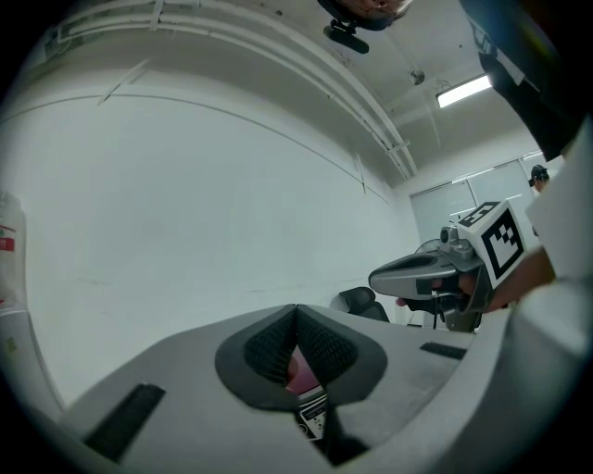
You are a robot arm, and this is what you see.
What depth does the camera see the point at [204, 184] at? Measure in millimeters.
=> Approximately 602mm.
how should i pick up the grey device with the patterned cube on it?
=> hold it by its body and don't cover the markers
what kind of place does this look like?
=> a plain indoor room, maybe an office or lab
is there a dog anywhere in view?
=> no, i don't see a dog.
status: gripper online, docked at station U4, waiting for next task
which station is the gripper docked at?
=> station U4
